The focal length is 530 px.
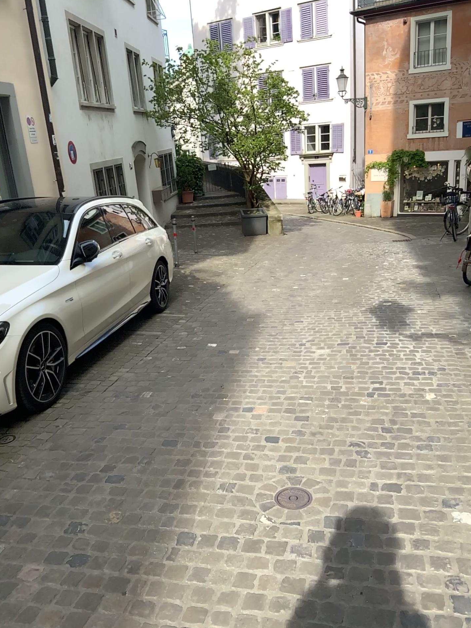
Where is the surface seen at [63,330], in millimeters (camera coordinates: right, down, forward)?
(-1367, 135, 4206)

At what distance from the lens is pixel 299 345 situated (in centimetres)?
485

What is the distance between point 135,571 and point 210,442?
109cm

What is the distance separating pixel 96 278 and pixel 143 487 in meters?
2.42

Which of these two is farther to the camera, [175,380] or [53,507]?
[175,380]

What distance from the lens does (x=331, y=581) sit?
2.07 metres

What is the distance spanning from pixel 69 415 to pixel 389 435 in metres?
2.18

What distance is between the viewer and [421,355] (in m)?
4.33

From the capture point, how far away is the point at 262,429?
132 inches

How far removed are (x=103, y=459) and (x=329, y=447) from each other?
1323 mm

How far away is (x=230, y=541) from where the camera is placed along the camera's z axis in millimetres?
2342

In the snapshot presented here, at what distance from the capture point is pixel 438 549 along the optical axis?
2.20 m

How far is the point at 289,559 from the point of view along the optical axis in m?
2.21

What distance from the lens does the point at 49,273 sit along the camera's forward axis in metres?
4.48

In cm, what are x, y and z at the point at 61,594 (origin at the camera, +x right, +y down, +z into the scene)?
(-69, 111, 212)

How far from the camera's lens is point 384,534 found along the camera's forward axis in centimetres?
231

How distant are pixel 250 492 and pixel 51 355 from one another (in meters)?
2.07

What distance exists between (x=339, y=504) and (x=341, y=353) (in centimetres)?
214

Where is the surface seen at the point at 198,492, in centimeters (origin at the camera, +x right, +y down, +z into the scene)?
(-19, 92, 273)
